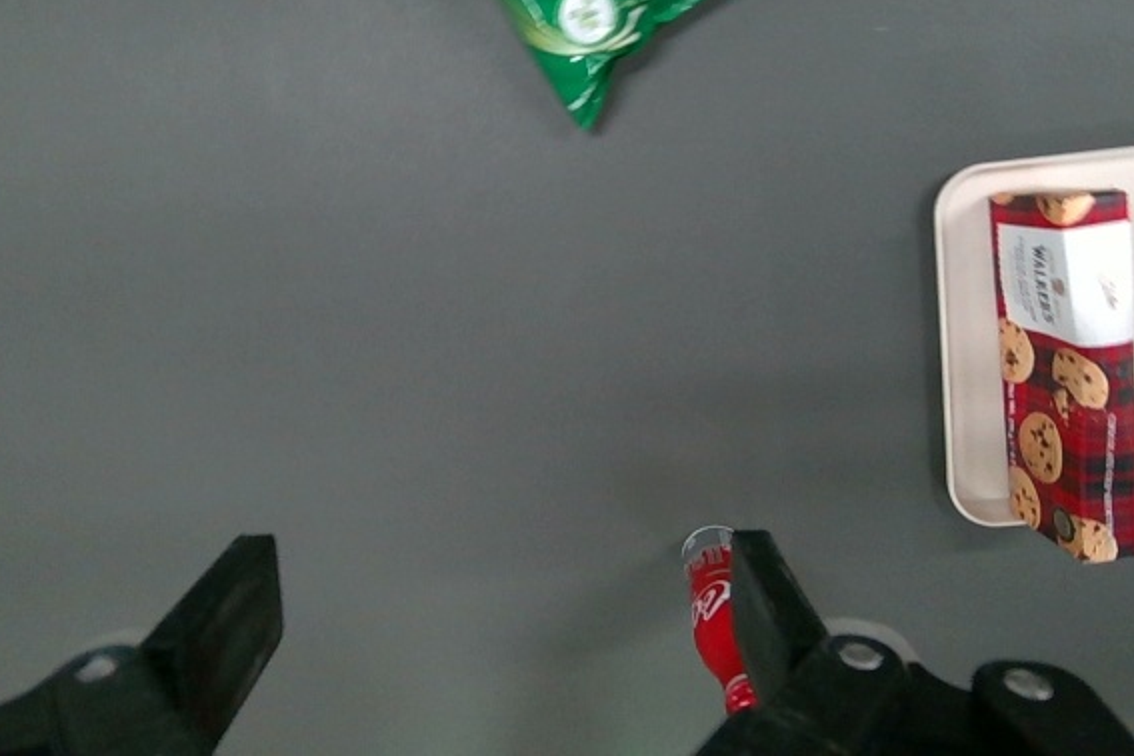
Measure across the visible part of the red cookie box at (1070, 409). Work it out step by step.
Actual span ≈ 23.4 cm
Opposite edges: (1059, 193), (1078, 559)
Span in pixels = √((1078 − 1059)² + (559 − 193)²) = 366 px
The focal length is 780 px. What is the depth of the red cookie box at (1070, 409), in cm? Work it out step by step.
Distance from the camera = focal length × actual span / span in pixels = 780 × 23.4 / 366 = 49.9 cm
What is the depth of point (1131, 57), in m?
0.529
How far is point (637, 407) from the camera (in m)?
0.590
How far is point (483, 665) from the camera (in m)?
0.631
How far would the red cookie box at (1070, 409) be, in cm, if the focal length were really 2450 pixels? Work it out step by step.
Distance from the camera = focal length × actual span / span in pixels = 2450 × 23.4 / 366 = 156.6 cm
